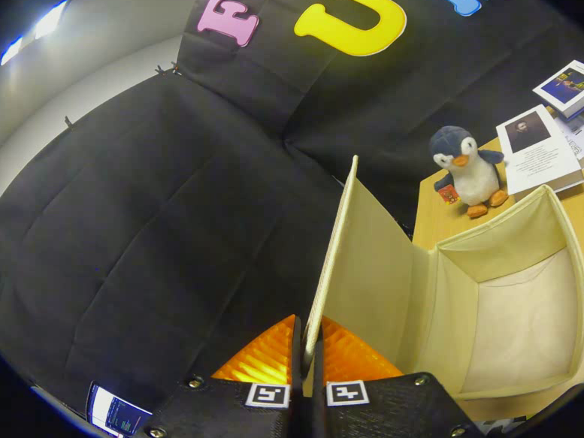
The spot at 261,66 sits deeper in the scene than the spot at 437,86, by 24.1cm.
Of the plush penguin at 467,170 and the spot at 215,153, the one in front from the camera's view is the plush penguin at 467,170.
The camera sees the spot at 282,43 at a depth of 68.3cm.
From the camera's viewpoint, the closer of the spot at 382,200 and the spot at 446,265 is the spot at 446,265.
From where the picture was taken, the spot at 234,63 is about 83.7cm away.
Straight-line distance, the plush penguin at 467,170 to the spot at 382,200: 66.7cm.
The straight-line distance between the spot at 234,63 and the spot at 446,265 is 110.6cm.
